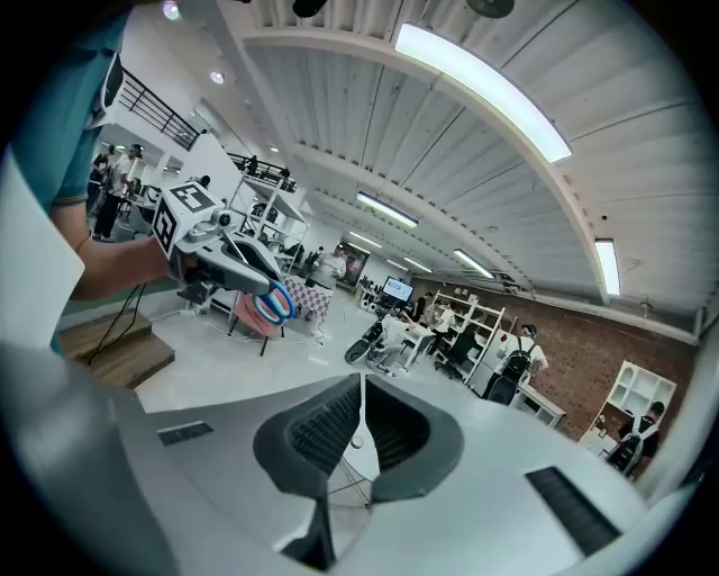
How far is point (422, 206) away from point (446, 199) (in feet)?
1.755

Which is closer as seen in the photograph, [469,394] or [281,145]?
[281,145]

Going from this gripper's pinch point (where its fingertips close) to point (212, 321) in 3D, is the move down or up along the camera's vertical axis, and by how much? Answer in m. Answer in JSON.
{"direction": "down", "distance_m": 0.469}

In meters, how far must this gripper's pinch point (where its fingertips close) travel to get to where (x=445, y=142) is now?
2.555

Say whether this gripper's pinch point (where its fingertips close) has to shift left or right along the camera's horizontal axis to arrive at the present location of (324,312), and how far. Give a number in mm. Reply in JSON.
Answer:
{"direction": "left", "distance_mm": 704}

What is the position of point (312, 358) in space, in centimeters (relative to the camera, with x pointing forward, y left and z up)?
(259.8, 77.4, -114.8)

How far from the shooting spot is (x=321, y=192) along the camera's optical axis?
4.980 metres

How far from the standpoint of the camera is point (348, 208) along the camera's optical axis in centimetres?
523.0

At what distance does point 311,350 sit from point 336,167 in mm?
3498

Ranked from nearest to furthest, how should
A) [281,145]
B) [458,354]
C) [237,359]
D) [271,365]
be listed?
1. [237,359]
2. [271,365]
3. [281,145]
4. [458,354]

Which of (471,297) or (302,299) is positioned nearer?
(302,299)

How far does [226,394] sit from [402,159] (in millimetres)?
3786

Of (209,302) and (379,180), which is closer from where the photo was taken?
(209,302)

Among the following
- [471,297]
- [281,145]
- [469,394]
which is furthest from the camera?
[471,297]

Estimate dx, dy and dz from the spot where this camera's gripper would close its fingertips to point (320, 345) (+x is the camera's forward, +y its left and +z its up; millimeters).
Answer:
(2987, 748, -1052)

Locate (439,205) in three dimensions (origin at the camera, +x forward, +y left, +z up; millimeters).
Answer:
(2990, -1581, 1645)

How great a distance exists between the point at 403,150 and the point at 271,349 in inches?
139.96

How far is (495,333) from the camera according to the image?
3677 mm

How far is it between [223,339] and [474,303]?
6.305m

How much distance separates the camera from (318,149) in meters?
2.746

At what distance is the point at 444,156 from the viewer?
1.791 meters

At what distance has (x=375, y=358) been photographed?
320.9cm

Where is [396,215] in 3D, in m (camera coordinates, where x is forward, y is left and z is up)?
(3.405, -0.762, 1.549)

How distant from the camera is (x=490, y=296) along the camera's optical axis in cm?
513.4

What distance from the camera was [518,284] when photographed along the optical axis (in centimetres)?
373.4

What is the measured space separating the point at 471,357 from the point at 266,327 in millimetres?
5067

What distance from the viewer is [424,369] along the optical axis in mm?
3889
